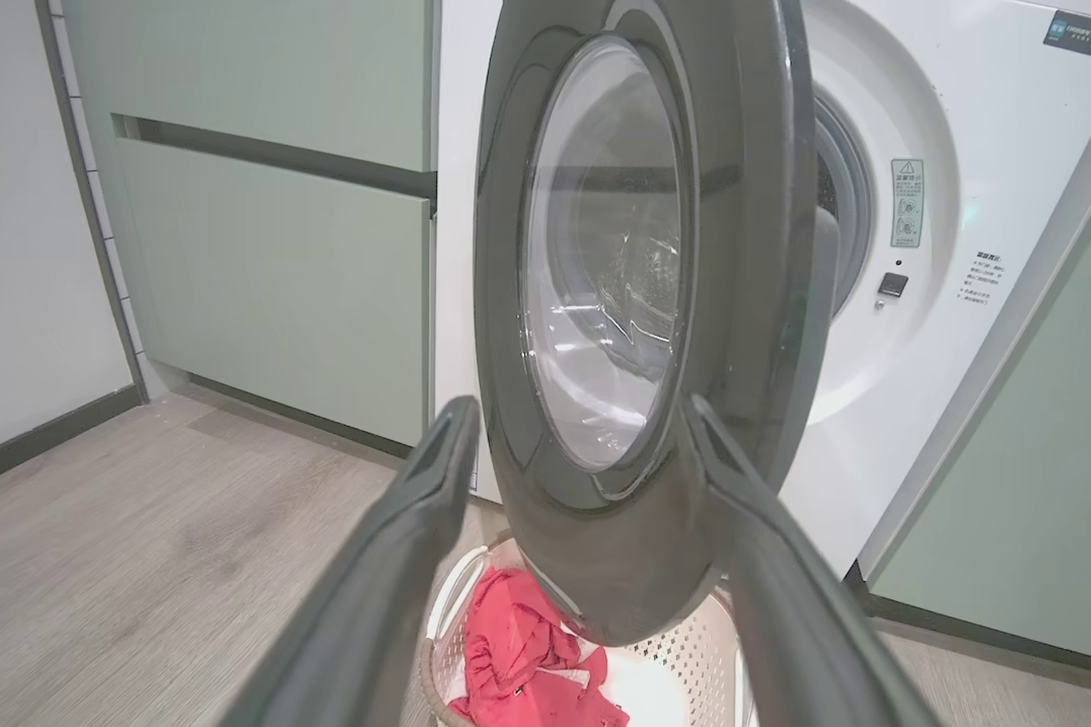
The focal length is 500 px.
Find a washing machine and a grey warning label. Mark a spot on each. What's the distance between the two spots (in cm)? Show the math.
Washing machine: pixel (947, 123), depth: about 41.8 cm
Grey warning label: pixel (906, 168), depth: about 45.4 cm
Difference in the image plane: about 3.1 cm
Depth difference = 45.4 - 41.8 = 3.6 cm
Distance = sqrt(difference in the image plane^2 + depth difference^2) = sqrt(3.1^2 + 3.6^2) = 4.8 cm
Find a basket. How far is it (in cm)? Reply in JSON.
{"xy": [677, 680], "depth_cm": 58.1}
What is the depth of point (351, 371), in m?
0.747
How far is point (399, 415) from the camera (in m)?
0.757
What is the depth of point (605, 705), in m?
0.530
